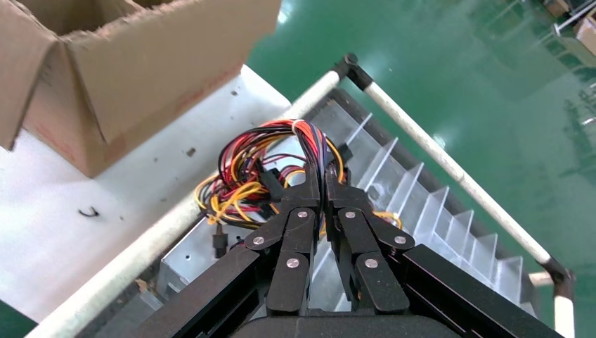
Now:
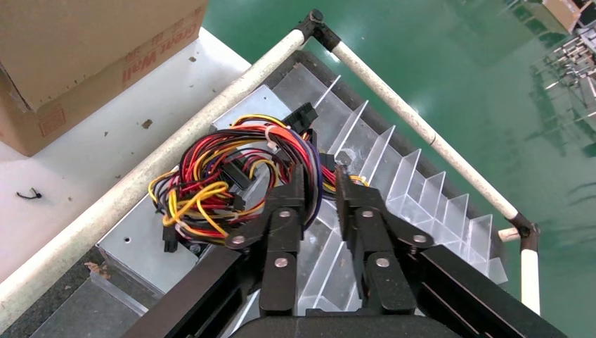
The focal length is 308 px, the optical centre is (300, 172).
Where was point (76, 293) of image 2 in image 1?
[127, 307]
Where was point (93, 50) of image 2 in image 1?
[158, 91]
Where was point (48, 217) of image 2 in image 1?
[102, 234]
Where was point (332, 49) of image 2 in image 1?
[364, 88]
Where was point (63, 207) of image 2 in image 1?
[115, 225]
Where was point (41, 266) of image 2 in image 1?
[107, 281]
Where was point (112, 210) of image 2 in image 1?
[166, 235]
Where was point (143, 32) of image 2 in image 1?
[198, 73]
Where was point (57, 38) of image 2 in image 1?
[134, 83]
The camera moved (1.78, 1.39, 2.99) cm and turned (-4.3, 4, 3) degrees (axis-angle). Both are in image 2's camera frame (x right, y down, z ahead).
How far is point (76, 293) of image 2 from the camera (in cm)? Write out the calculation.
Match in image 1: (127, 307)
Lens distortion: small
With the camera's turn undone = (127, 307) rotated by (4.3, -4, -3) degrees = (110, 295)
Parallax in x = 110 - 76 = 34 px
Pixels from centre = 110 - 300 = -190 px
Depth = (focal length * move right - pixels from centre * move ahead) / parallax = (308 * 1.78 - (-190) * 2.99) / 34 = (548.24 - (-568.1)) / 34 = 1116.34 / 34 = 32.8 cm
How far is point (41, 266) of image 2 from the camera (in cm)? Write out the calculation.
Match in image 1: (107, 281)
Lens distortion: small
With the camera's turn undone = (107, 281) rotated by (4.3, -4, -3) degrees = (87, 271)
Parallax in x = 87 - 41 = 46 px
Pixels from centre = 87 - 300 = -213 px
Depth = (focal length * move right - pixels from centre * move ahead) / parallax = (308 * 1.78 - (-213) * 2.99) / 46 = (548.24 - (-636.87)) / 46 = 1185.11 / 46 = 25.8 cm
